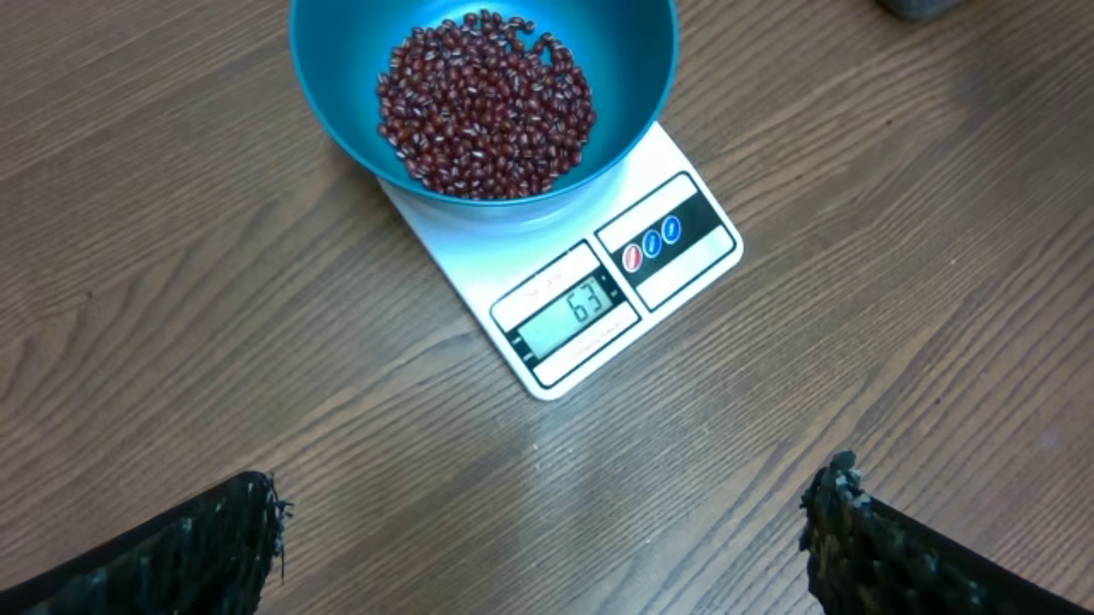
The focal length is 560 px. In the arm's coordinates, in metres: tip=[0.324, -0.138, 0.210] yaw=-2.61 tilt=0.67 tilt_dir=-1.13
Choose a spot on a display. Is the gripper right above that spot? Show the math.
Display: at (570, 308)
Going straight down, the gripper lands at: (517, 450)
Offset right in the image ≈ 0.027 m
Offset up in the image ≈ 0.077 m
Image right, in the arm's axes = (cos(yaw), sin(yaw)) = (cos(-2.61), sin(-2.61)) = (-0.862, -0.507)
Image up, in the arm's axes = (-sin(yaw), cos(yaw)) = (0.507, -0.862)
Move = offset right * image right + offset up * image up = 0.027 * (-0.862, -0.507) + 0.077 * (0.507, -0.862) = (0.016, -0.080) m
Target = tip + move = (0.324, -0.138) + (0.016, -0.080) = (0.340, -0.218) m
Length of the move = sqrt(0.016^2 + (-0.080)^2) = 0.082 m
Lined up (within 0.02 m)? 0.082 >= 0.02, so no
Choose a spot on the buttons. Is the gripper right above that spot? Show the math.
Buttons: at (652, 245)
Going straight down, the gripper lands at: (517, 450)
Offset right in the image ≈ 0.073 m
Offset up in the image ≈ 0.115 m
Image right, in the arm's axes = (cos(yaw), sin(yaw)) = (cos(-2.61), sin(-2.61)) = (-0.862, -0.507)
Image up, in the arm's axes = (-sin(yaw), cos(yaw)) = (0.507, -0.862)
Move = offset right * image right + offset up * image up = 0.073 * (-0.862, -0.507) + 0.115 * (0.507, -0.862) = (-0.005, -0.136) m
Target = tip + move = (0.324, -0.138) + (-0.005, -0.136) = (0.319, -0.274) m
Length of the move = sqrt((-0.005)^2 + (-0.136)^2) = 0.136 m
Lined up (within 0.02 m)? 0.136 >= 0.02, so no
